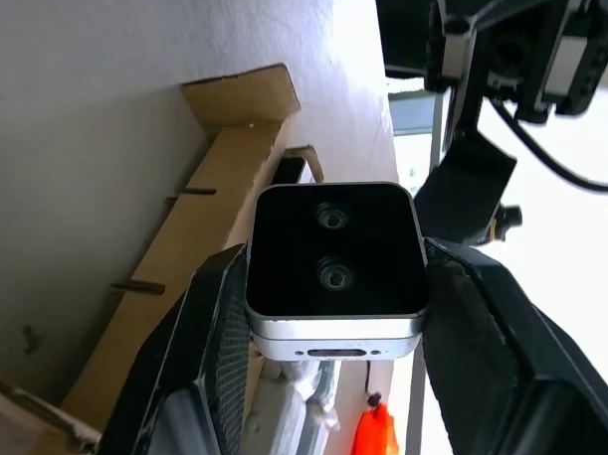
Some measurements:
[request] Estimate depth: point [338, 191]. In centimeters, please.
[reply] 11.2
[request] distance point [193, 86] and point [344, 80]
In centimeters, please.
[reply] 26.0
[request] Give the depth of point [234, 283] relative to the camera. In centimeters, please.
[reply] 8.3
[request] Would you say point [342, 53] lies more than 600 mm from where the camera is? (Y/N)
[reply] N
